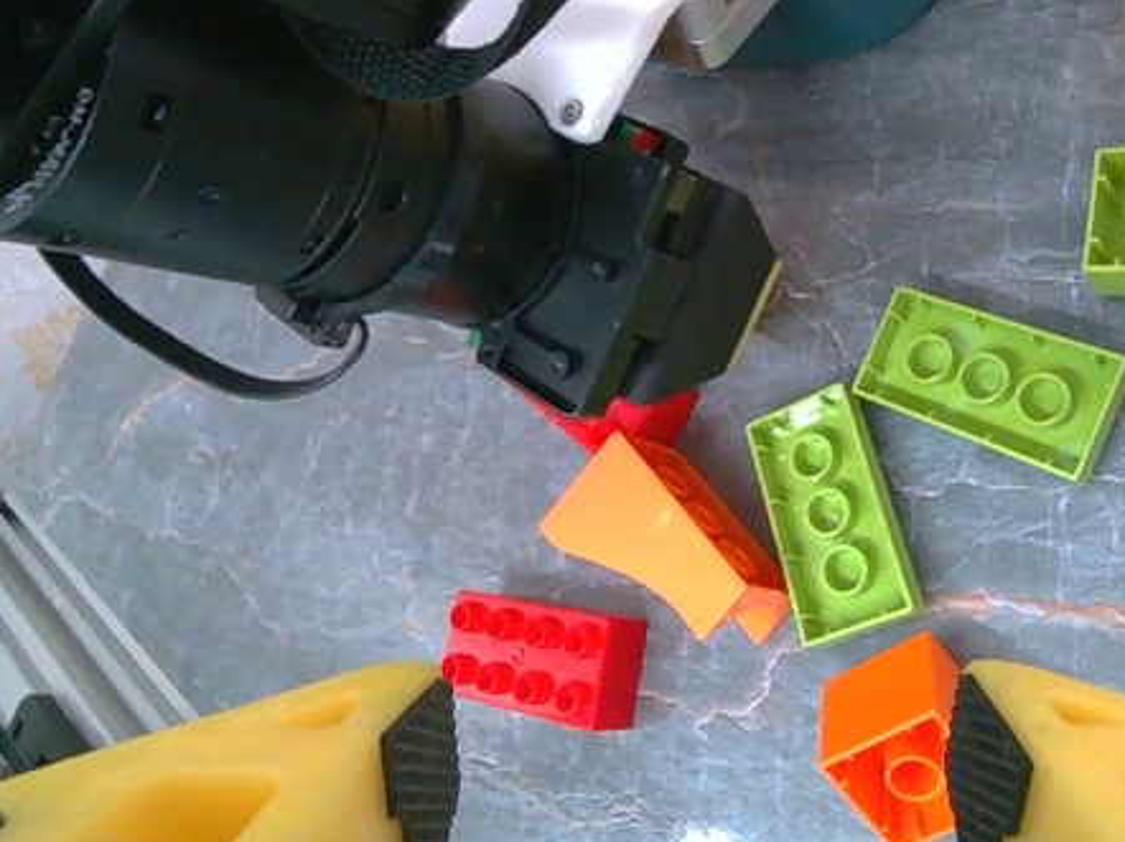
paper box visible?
no
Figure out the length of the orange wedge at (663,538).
2.8 inches
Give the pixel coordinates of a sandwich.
not in view
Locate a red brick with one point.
(543,657)
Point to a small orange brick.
(904,738)
